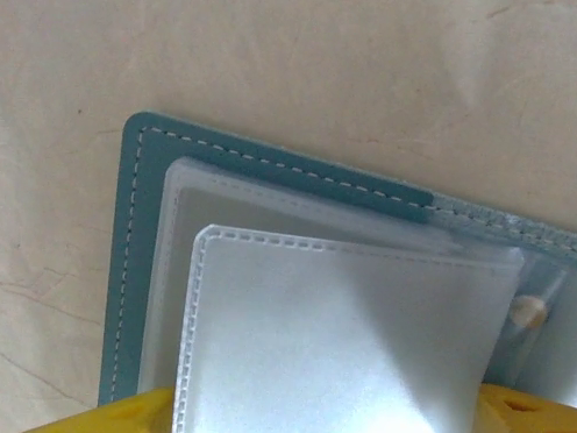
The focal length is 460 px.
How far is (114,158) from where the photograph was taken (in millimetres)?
97

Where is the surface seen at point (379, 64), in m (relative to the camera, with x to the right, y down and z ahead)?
(0.016, -0.026, 0.079)

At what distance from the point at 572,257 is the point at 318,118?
0.052 meters

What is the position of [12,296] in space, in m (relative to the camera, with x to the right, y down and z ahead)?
(-0.067, 0.020, 0.114)

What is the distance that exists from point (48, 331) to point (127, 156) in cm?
5.2

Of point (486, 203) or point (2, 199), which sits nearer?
point (486, 203)

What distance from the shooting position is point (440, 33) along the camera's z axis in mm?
75

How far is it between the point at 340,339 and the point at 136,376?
5.9cm

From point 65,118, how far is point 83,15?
20 millimetres

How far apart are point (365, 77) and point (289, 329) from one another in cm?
4.5

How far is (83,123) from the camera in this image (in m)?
0.097

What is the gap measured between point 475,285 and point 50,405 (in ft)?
0.368

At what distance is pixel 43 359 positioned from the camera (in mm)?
117

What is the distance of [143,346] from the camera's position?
104mm

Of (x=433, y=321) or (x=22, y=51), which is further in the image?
(x=22, y=51)

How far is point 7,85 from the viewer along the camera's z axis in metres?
0.099

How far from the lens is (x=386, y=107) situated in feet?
0.264

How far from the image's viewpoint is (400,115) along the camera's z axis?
0.264ft

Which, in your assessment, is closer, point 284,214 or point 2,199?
point 284,214

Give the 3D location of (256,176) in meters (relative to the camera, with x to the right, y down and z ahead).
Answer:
(-0.006, -0.008, 0.088)

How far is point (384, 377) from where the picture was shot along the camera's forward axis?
76 millimetres
